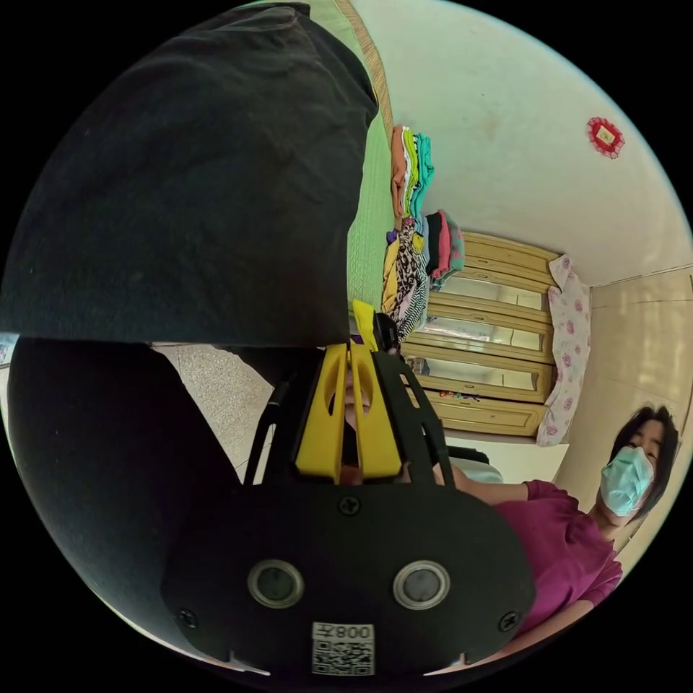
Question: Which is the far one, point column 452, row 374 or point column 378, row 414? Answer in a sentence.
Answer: In terms of distance to the camera, between point column 452, row 374 and point column 378, row 414 the larger belongs to point column 452, row 374.

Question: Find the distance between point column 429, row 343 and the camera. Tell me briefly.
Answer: Point column 429, row 343 is at a depth of 1.93 m.

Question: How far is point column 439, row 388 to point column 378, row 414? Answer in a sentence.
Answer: Measured point to point, point column 439, row 388 and point column 378, row 414 are 2.03 m apart.

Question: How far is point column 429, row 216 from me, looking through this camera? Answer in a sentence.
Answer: From the lens, point column 429, row 216 is about 1.32 m away.

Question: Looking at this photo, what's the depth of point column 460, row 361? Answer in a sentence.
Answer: Point column 460, row 361 lies at roughly 1.85 m from the camera.

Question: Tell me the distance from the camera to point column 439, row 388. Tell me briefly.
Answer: Point column 439, row 388 sits 1.87 m from the camera.

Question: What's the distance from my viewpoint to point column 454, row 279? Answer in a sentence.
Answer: From the lens, point column 454, row 279 is about 1.82 m away.

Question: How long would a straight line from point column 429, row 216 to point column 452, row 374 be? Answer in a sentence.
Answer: The 3D distance between point column 429, row 216 and point column 452, row 374 comes to 1.48 m.

